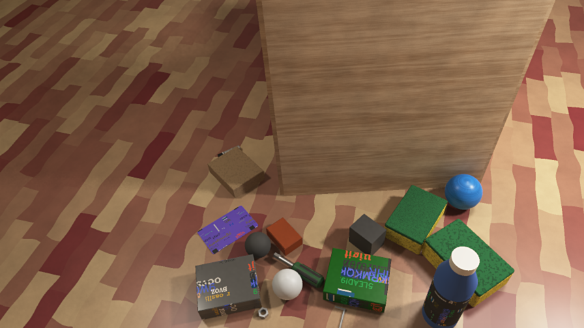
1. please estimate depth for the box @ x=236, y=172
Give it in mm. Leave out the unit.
772
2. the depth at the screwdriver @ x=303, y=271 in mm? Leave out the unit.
642
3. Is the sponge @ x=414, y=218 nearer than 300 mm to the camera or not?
No.
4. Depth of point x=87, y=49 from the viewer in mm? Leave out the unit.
1105
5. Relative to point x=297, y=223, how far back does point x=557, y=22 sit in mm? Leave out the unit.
345
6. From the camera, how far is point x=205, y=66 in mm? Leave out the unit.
1028
